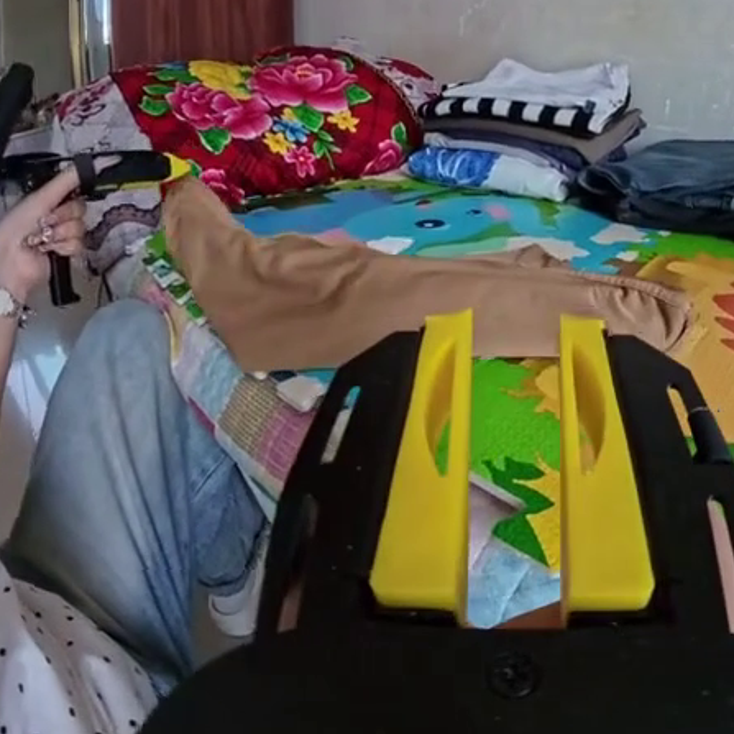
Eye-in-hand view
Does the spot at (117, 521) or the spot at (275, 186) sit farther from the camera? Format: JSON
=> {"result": "spot at (275, 186)"}
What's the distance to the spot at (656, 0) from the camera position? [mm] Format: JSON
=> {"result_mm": 706}
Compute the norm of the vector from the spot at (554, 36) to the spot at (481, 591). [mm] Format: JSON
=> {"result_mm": 1266}
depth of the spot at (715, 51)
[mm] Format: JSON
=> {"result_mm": 667}
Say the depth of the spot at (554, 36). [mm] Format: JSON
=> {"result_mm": 940}
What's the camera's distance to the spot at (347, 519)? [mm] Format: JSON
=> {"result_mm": 75}
